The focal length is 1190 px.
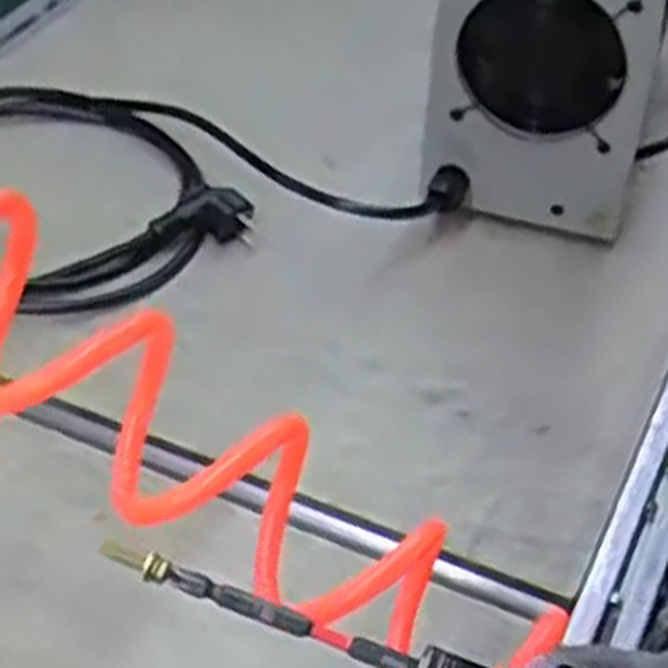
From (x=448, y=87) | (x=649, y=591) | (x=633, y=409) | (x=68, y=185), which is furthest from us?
(x=68, y=185)

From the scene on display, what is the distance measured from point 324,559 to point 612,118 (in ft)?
1.18

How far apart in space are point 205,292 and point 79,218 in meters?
0.16

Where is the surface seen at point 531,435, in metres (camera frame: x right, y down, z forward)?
(0.126, 0.065, 0.747)

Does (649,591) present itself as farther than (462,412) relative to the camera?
No

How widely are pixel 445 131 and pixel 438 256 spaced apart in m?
0.09

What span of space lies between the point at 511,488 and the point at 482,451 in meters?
0.04

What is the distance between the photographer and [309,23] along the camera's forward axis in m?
1.07

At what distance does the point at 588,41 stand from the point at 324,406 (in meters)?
0.29

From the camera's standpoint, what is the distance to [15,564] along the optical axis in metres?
0.67

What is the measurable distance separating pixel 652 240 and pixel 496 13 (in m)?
0.22

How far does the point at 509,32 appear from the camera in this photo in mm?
786

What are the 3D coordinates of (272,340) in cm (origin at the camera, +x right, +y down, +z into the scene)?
(-3.9, 0.5, 78.7)

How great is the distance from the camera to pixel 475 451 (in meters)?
0.74

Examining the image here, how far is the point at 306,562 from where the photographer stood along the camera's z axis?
674 millimetres

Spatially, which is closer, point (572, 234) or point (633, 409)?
point (633, 409)

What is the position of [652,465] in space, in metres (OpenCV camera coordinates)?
(0.200, 0.083, 0.732)

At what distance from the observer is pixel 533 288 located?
2.789 feet

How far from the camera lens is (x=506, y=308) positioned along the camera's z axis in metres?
0.82

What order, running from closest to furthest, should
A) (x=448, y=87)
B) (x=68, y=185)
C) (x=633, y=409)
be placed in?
1. (x=633, y=409)
2. (x=448, y=87)
3. (x=68, y=185)

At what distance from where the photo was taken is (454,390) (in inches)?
30.56

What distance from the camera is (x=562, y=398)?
0.76 meters

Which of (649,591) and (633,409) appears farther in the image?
(633,409)
